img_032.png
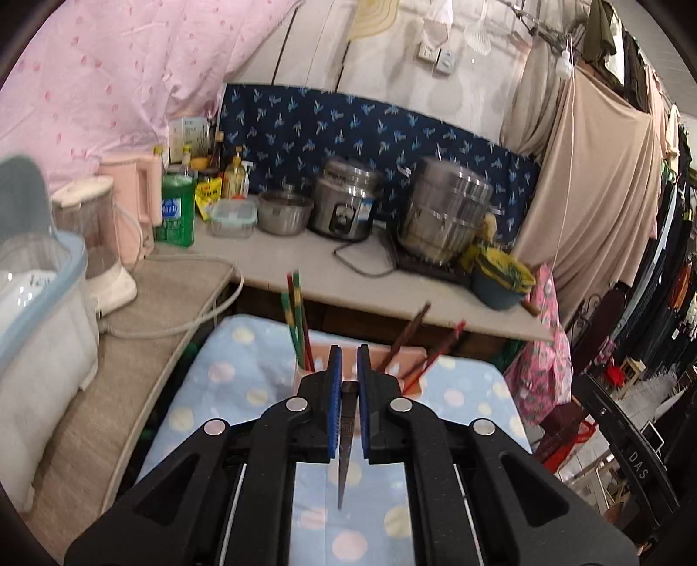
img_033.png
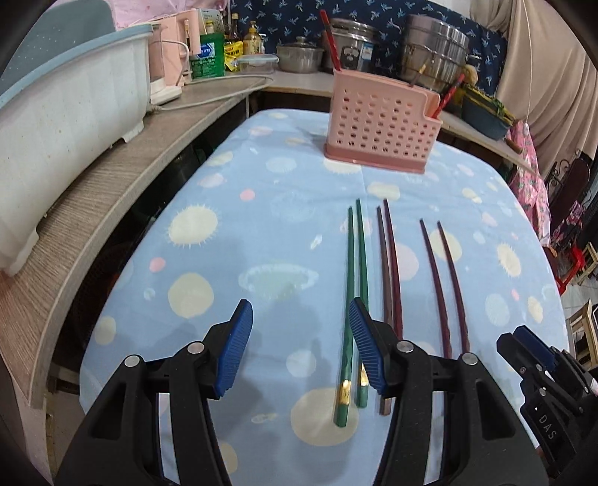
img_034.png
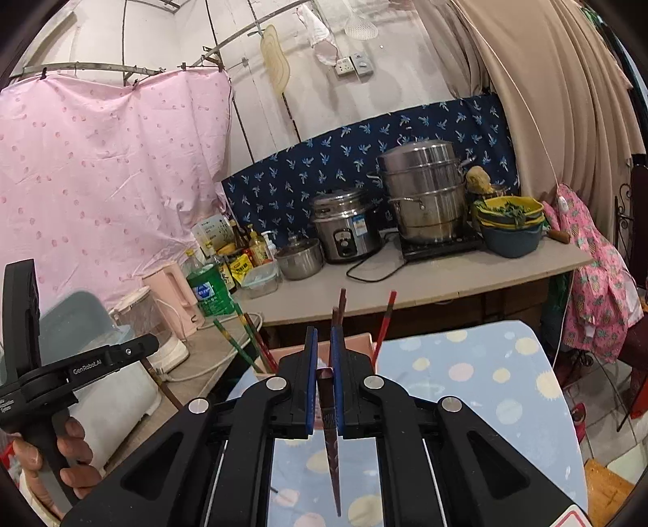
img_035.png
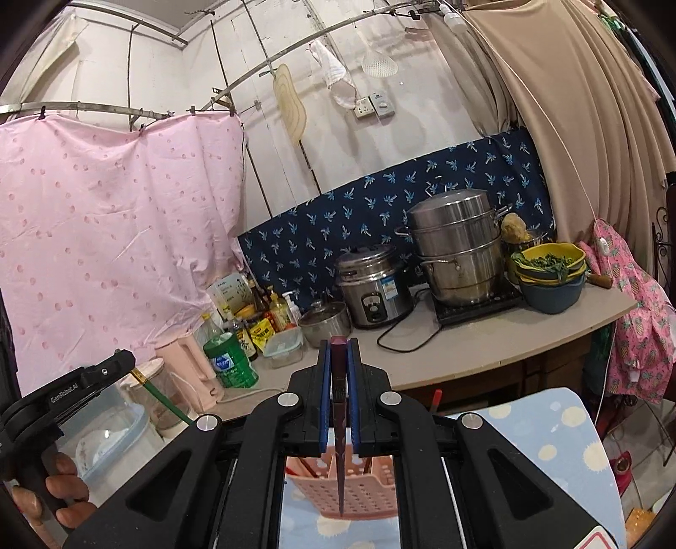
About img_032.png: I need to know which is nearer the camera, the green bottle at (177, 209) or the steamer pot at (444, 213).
I'd say the green bottle.
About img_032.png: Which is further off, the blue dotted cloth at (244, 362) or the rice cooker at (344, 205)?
I think the rice cooker.
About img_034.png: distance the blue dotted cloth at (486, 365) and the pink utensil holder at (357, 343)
That's roughly 25.5 cm.
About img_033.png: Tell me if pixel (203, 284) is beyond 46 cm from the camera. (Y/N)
N.
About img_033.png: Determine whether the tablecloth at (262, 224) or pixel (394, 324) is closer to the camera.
Pixel (394, 324), I think.
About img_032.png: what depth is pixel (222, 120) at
90.5 cm from the camera.
